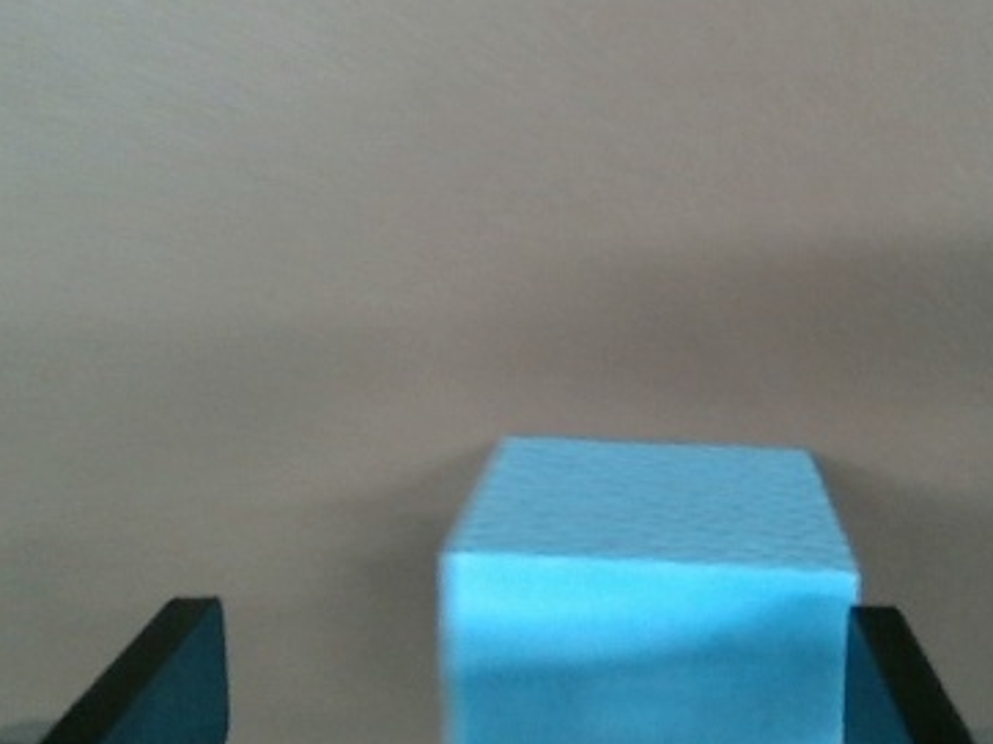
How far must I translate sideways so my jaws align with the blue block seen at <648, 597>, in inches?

0.6 inches right

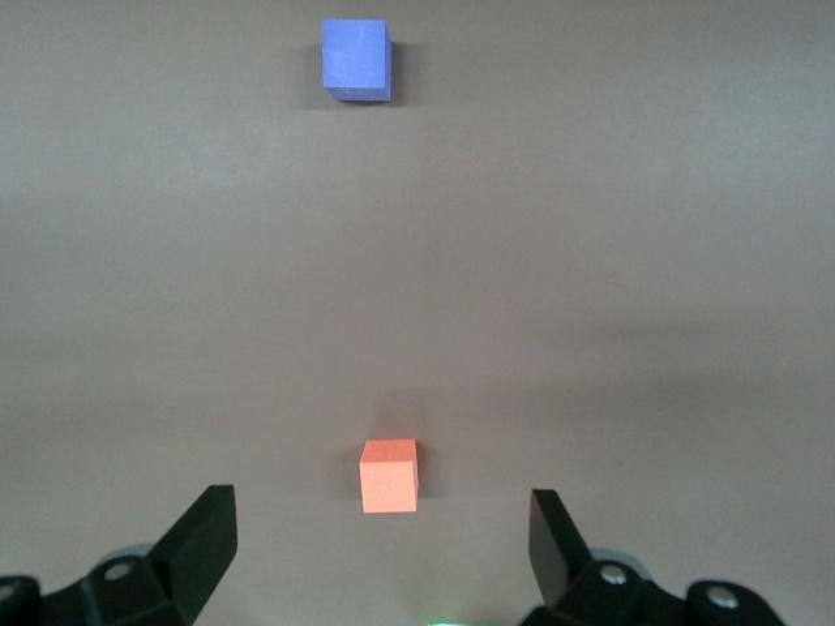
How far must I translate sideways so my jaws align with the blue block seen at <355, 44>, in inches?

1.9 inches left

